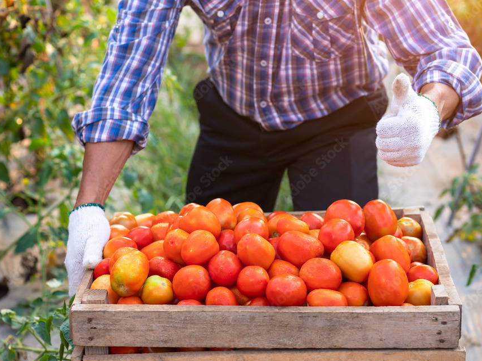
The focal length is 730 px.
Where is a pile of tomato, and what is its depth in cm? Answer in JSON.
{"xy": [265, 257], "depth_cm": 105.8}
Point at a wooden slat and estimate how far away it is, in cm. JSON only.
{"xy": [267, 326], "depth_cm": 98.1}
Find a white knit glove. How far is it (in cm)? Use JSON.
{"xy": [406, 126], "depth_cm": 103.7}
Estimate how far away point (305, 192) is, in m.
1.415
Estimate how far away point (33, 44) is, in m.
1.684
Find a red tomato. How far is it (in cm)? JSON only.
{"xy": [387, 283], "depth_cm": 99.1}
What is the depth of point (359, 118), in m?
1.378
